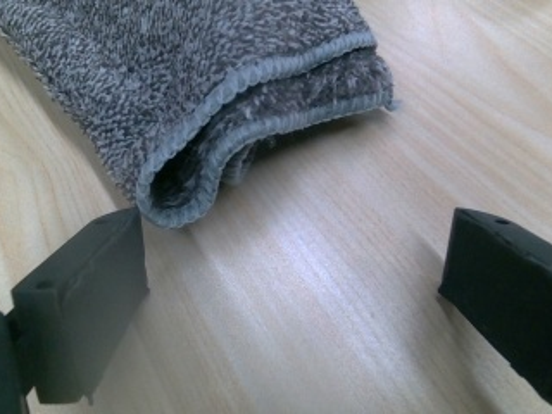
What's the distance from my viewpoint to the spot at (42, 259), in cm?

Roughly 10.3 cm from the viewpoint.

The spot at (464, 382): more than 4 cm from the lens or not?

yes

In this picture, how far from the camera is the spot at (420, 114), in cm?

About 13.4 cm from the camera.

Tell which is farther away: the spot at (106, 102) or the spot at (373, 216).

The spot at (373, 216), I'd say.

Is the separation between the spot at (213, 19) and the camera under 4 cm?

no

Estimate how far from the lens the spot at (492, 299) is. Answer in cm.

The camera is 7.6 cm from the spot at (492, 299).

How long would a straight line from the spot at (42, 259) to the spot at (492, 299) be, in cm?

Looks like 11.3 cm.

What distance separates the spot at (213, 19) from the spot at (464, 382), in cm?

Best guess: 11.0 cm.

